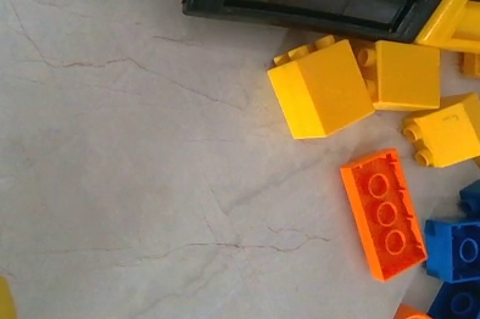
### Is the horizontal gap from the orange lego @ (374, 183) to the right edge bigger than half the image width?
No

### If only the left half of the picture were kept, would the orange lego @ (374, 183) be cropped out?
Yes

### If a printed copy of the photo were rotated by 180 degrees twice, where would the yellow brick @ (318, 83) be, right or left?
Right

